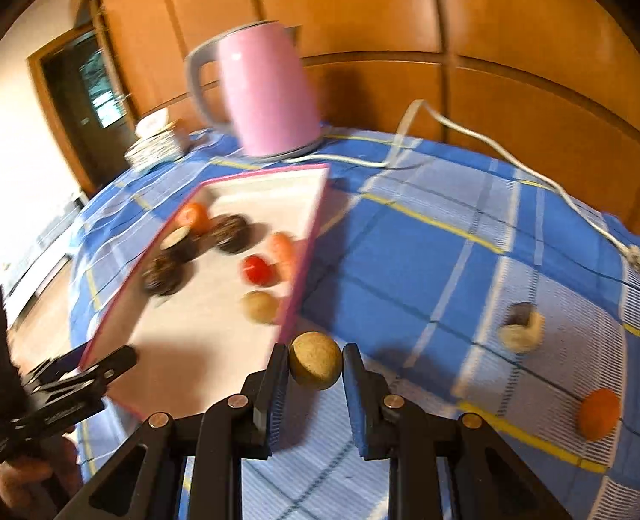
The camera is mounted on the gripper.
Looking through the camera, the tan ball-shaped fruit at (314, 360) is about 106 mm away.
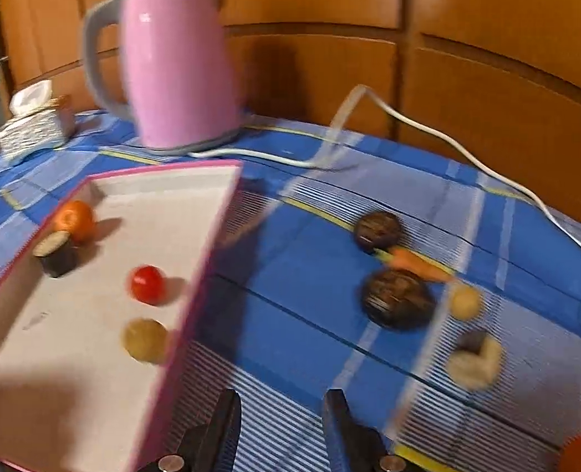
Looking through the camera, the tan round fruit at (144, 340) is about 173 mm away.
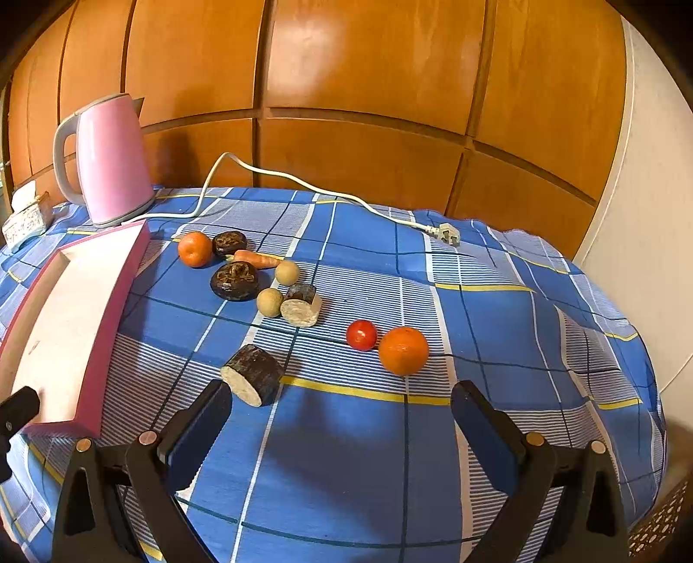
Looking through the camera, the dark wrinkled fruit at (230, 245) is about 282 mm away.
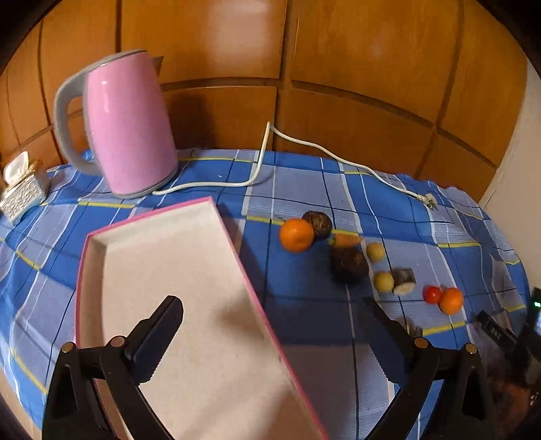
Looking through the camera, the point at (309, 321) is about 196 mm away.
